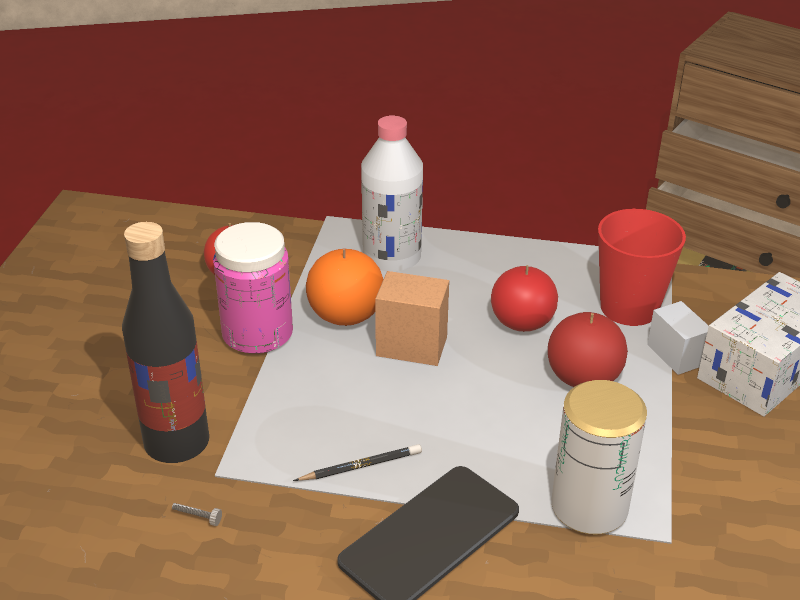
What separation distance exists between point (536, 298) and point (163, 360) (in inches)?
15.03

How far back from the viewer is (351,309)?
1.140m

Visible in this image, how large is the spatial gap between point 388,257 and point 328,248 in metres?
0.083

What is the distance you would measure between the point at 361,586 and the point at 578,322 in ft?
1.084

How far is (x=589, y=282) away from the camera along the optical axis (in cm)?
124.2

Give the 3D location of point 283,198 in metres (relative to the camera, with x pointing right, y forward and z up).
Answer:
(-0.313, 3.071, 0.273)

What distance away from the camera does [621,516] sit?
3.138 feet

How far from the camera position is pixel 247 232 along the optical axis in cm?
110.7

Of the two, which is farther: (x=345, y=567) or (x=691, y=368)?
(x=691, y=368)

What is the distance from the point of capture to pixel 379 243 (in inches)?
48.65

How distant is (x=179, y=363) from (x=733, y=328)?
51.3 centimetres

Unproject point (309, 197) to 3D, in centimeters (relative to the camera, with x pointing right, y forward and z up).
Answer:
(-24.4, 307.6, 27.6)

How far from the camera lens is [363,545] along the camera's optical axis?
94.2 centimetres

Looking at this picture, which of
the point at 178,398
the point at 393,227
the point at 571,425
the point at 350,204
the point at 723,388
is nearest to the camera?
the point at 571,425

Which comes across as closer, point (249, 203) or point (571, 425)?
point (571, 425)

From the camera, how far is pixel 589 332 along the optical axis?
3.500 ft

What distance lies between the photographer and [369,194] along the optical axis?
1206 millimetres
